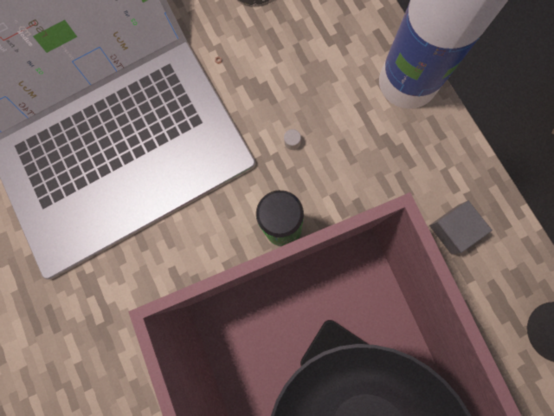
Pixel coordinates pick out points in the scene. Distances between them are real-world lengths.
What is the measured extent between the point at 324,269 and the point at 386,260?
0.087 m

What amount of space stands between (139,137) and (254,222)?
8.33 inches

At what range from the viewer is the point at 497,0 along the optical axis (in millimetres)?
357

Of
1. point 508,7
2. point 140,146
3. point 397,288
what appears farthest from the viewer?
point 508,7

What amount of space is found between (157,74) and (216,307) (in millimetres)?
357

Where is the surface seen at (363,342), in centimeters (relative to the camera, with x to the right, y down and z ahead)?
(11.4, 17.7, 51.4)

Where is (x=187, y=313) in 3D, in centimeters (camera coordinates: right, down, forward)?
(-11.9, 14.0, 52.0)

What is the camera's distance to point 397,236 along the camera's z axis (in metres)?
0.446

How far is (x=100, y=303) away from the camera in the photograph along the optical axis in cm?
54.9

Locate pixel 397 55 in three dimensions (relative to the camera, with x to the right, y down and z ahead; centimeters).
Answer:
(15.2, -19.3, 49.2)

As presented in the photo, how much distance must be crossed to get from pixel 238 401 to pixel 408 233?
316 millimetres

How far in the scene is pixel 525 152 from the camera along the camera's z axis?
1.314 metres

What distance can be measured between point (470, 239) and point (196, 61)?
0.466 meters

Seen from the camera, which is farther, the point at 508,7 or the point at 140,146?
the point at 508,7

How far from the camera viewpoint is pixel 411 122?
576 mm

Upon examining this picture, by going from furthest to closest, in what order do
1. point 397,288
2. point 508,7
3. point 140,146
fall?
point 508,7, point 140,146, point 397,288

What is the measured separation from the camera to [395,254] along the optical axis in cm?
48.7

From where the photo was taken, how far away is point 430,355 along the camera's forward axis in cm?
51.5

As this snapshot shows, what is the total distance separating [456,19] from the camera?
383 millimetres

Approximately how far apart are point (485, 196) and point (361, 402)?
0.334m

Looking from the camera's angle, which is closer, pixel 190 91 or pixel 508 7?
pixel 190 91

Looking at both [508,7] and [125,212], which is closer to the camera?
[125,212]

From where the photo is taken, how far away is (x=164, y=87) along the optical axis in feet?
1.934
